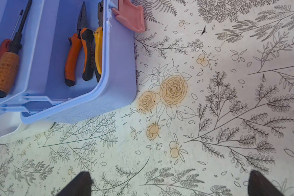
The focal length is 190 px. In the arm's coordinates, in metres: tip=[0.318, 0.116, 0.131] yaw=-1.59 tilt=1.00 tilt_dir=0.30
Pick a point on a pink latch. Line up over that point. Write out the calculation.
Pink latch: pixel (130, 11)
Where the gripper would land: (219, 178)
Offset right in the image ≈ -0.105 m
Offset up in the image ≈ 0.219 m
Image right, in the arm's axes = (cos(yaw), sin(yaw)) = (cos(-1.59), sin(-1.59)) = (-0.019, -1.000)
Image up, in the arm's axes = (-sin(yaw), cos(yaw)) = (1.000, -0.019)
Move = offset right × image right + offset up × image up = -0.105 × (-0.019, -1.000) + 0.219 × (1.000, -0.019) = (0.221, 0.101) m
Target = tip + move = (0.318, 0.116) + (0.221, 0.101) = (0.539, 0.217) m
Length of the move = √(0.221² + 0.101²) = 0.243 m
Lined up before the move (within 0.02 m)? 0.243 ≥ 0.02, so no
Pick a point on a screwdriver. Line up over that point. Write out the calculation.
Screwdriver: pixel (8, 56)
Where the gripper would land: (219, 178)
Offset right in the image ≈ -0.277 m
Offset up in the image ≈ 0.155 m
Image right, in the arm's axes = (cos(yaw), sin(yaw)) = (cos(-1.59), sin(-1.59)) = (-0.019, -1.000)
Image up, in the arm's axes = (-sin(yaw), cos(yaw)) = (1.000, -0.019)
Move = offset right × image right + offset up × image up = -0.277 × (-0.019, -1.000) + 0.155 × (1.000, -0.019) = (0.160, 0.274) m
Target = tip + move = (0.318, 0.116) + (0.160, 0.274) = (0.478, 0.390) m
Length of the move = √(0.160² + 0.274²) = 0.317 m
Lined up before the move (within 0.02 m)? 0.317 ≥ 0.02, so no
